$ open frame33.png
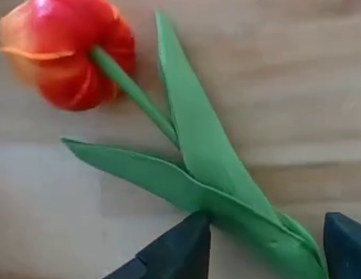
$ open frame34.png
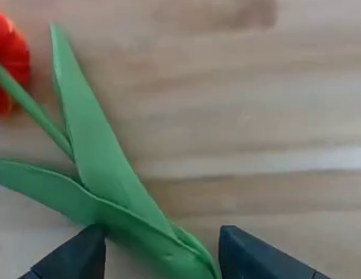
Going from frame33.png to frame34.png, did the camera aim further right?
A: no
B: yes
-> B
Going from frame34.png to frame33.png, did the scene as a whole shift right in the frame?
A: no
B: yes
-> B
